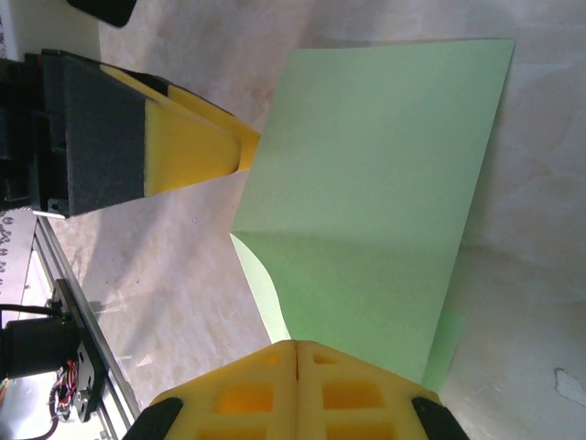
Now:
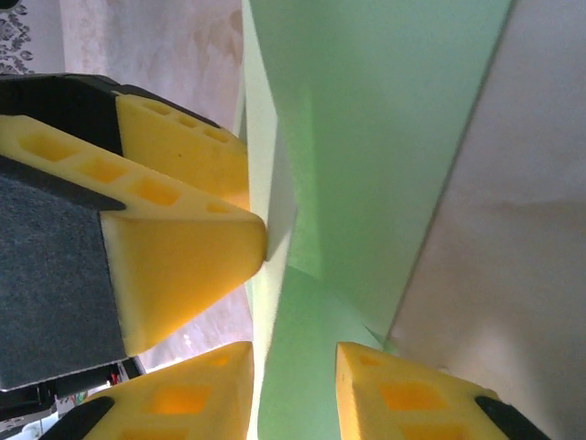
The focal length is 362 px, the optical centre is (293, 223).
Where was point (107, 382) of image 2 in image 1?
[62, 368]
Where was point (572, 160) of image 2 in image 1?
[490, 227]
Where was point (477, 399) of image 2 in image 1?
on the gripper
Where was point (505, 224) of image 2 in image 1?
[455, 254]
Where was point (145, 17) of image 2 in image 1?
[201, 59]
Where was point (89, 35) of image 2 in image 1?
[123, 48]
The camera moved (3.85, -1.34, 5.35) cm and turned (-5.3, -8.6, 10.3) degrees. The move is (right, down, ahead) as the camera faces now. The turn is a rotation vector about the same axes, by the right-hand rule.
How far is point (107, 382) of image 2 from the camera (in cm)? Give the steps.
Same point in image 1: (62, 368)
Lens distortion: small
Without the rotation = (62, 368) rotated by (5.3, 8.6, -10.3) degrees = (161, 352)
Shift in x = 161 − 107 = 54 px
Pixels from centre = 161 − 293 = -132 px
Depth = (focal length × move right − pixels from centre × move ahead) / shift = (362 × 3.85 − (-132) × 5.35) / 54 = (1393.7 − (-706.2)) / 54 = 2099.9 / 54 = 38.9 cm
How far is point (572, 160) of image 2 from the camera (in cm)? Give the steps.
Same point in image 1: (490, 227)
Lens distortion: small
Without the rotation = (490, 227) rotated by (5.3, 8.6, -10.3) degrees = (563, 148)
Shift in y = 148 − 160 = -12 px
Pixels from centre = 148 − 223 = -75 px
Depth = (focal length × move down − pixels from centre × move ahead) / shift = (362 × (-1.34) − (-75) × 5.35) / (-12) = (-485.08 − (-401.25)) / (-12) = -83.83 / (-12) = 7.0 cm
